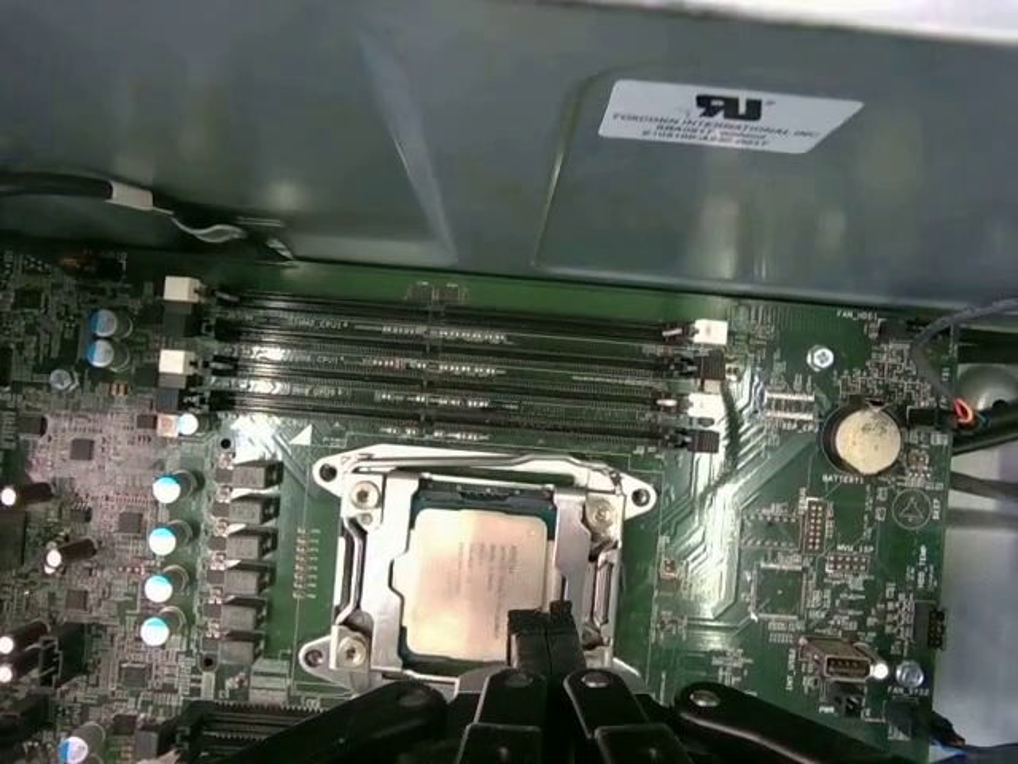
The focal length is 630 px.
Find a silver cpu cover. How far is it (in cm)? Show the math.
Position in the image: (425, 596)
Opposite edges: (338, 565), (617, 583)
Span in the image = √((617 - 338)² + (583 - 565)²) = 280 px
Actual span ≈ 8.2 cm
Depth = focal length · actual span / span in the image = 630 · 8.2 / 280 = 18.4 cm
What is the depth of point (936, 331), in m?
0.17
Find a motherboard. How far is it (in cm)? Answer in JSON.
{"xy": [291, 478], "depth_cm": 18.9}
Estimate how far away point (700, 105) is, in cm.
7.9
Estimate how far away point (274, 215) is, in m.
0.16
